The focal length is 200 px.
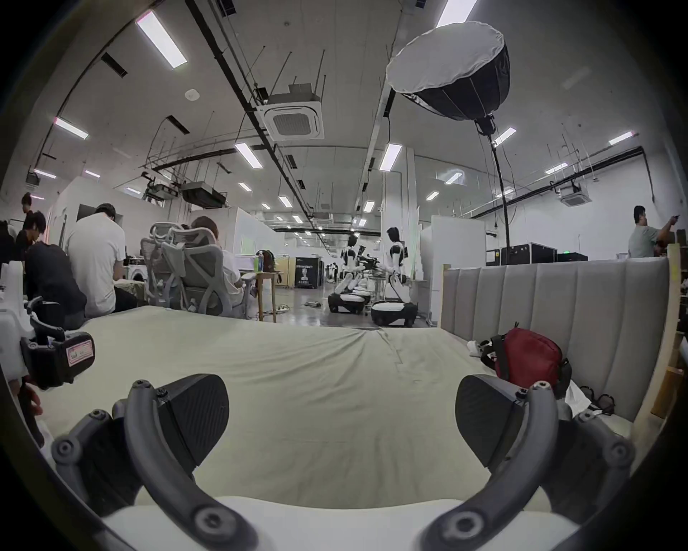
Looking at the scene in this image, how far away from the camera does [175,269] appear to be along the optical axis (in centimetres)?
105.4

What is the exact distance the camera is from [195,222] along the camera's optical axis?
104.7 cm

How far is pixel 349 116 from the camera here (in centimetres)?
429.5

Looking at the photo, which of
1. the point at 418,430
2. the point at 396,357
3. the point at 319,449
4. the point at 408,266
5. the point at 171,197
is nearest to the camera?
the point at 319,449

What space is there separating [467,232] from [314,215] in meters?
6.28

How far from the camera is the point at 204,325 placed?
0.85 m

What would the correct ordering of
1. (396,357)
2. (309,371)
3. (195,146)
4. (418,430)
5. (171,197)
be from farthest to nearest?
1. (171,197)
2. (195,146)
3. (396,357)
4. (309,371)
5. (418,430)

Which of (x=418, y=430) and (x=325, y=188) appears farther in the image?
(x=325, y=188)

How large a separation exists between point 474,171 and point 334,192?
5593mm

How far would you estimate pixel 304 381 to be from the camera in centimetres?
48.9

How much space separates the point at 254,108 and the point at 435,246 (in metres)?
3.93

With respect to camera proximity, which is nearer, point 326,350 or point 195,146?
point 326,350

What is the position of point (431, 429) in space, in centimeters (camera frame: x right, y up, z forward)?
(17.0, -29.8, 29.7)

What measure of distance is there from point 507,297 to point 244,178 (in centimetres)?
828.5

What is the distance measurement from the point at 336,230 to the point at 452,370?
301.78 inches

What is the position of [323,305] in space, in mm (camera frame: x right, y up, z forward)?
(-472, -684, 4597)

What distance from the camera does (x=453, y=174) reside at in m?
6.16

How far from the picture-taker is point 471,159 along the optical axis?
5.40m

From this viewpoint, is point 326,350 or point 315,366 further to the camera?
point 326,350

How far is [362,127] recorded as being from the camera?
186.34 inches

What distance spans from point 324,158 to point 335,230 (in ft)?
9.12

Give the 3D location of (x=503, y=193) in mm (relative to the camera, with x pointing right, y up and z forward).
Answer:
(1111, 573, 1058)

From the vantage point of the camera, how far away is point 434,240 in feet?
9.78
